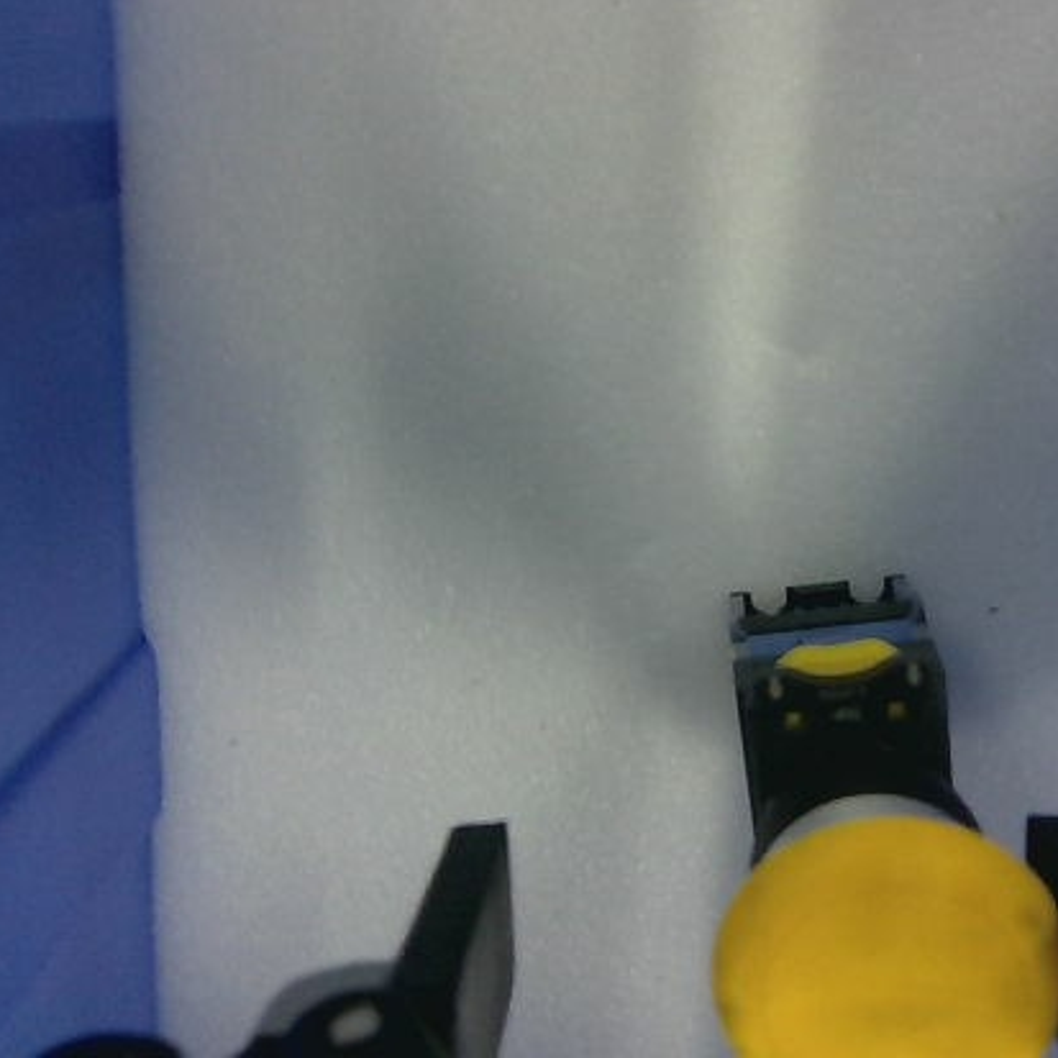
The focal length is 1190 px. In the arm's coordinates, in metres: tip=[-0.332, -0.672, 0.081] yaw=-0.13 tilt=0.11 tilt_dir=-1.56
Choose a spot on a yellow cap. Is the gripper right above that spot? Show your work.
Yellow cap: pixel (885, 936)
Spot straight below the gripper: (764, 872)
Offset right in the image ≈ 0.011 m
Offset up in the image ≈ 0.011 m (measured in the arm's xy plane; from this camera angle, the point appears below the landing spot)
Image right, in the arm's axes = (cos(yaw), sin(yaw)) = (cos(-0.13), sin(-0.13)) = (0.992, -0.130)
Image up, in the arm's axes = (-sin(yaw), cos(yaw)) = (0.130, 0.992)
Move = offset right · image right + offset up · image up = 0.011 · (0.992, -0.130) + 0.011 · (0.130, 0.992) = (0.012, 0.009) m
Goal = tip + move = (-0.332, -0.672) + (0.012, 0.009) = (-0.320, -0.663) m
Length of the move = √(0.012² + 0.009²) = 0.015 m
Lined up (within 0.02 m)? 0.015 < 0.02, so yes
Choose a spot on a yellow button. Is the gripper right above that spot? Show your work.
Yellow button: pixel (856, 659)
Spot straight below the gripper: (764, 872)
Offset right in the image ≈ 0.014 m
Offset up in the image ≈ 0.027 m
Image right, in the arm's axes = (cos(yaw), sin(yaw)) = (cos(-0.13), sin(-0.13)) = (0.992, -0.130)
Image up, in the arm's axes = (-sin(yaw), cos(yaw)) = (0.130, 0.992)
Move = offset right · image right + offset up · image up = 0.014 · (0.992, -0.130) + 0.027 · (0.130, 0.992) = (0.017, 0.025) m
Goal = tip + move = (-0.332, -0.672) + (0.017, 0.025) = (-0.315, -0.647) m
Length of the move = √(0.017² + 0.025²) = 0.030 m
Lined up (within 0.02 m)? 0.030 ≥ 0.02, so no
